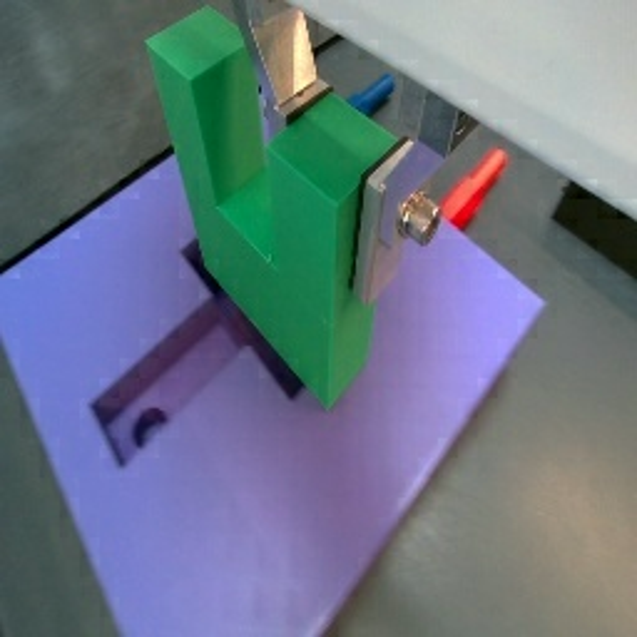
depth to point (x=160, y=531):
167 mm
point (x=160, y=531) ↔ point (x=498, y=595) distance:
170 mm
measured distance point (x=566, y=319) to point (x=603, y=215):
68 mm
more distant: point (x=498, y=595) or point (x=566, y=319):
Point (x=566, y=319)
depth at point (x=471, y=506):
220 mm
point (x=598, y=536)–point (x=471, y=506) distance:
67 mm
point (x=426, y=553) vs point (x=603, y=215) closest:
Point (x=426, y=553)
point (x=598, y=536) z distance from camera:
211 mm
